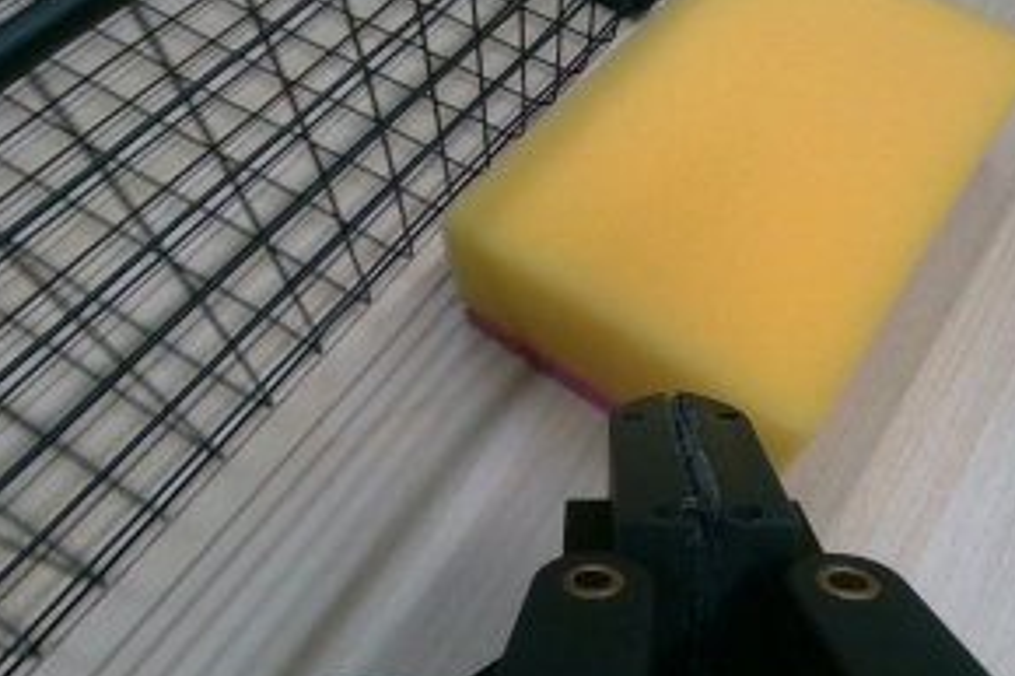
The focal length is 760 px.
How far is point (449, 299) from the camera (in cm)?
15.3
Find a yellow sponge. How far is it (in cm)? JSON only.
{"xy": [684, 239], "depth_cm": 12.3}
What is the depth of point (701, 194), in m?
0.127
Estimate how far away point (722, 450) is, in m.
0.087
